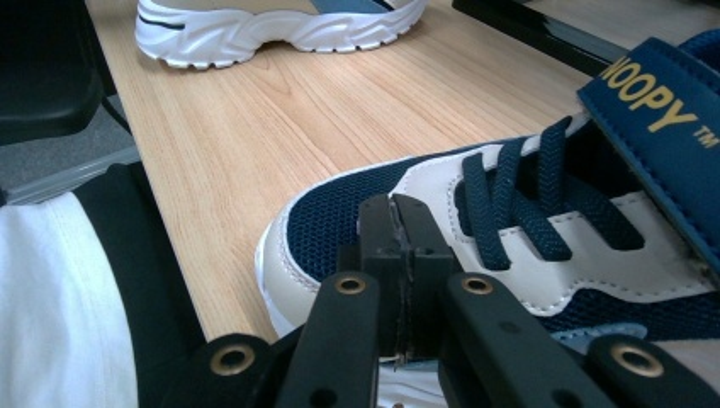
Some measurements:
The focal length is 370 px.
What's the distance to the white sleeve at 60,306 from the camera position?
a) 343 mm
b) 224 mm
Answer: b) 224 mm
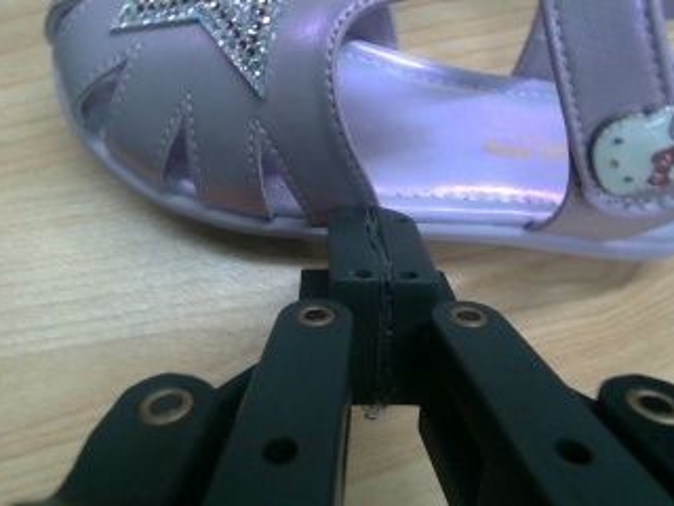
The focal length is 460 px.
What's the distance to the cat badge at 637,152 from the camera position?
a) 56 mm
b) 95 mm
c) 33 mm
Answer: b) 95 mm
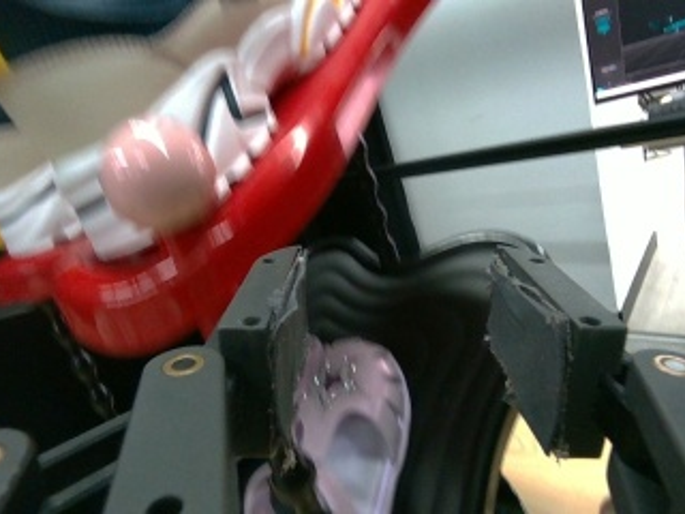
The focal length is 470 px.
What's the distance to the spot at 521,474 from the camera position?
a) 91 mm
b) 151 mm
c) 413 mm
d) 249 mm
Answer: c) 413 mm
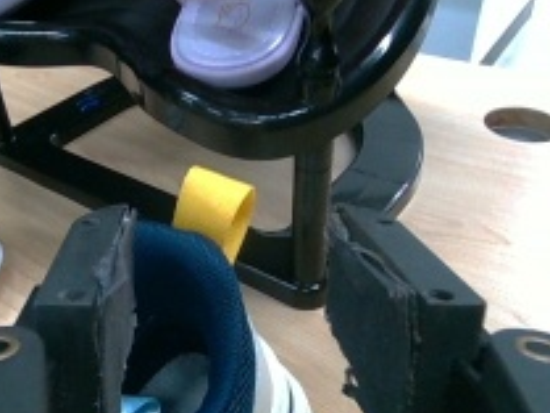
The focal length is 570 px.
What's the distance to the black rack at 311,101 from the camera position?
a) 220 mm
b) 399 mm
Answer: a) 220 mm
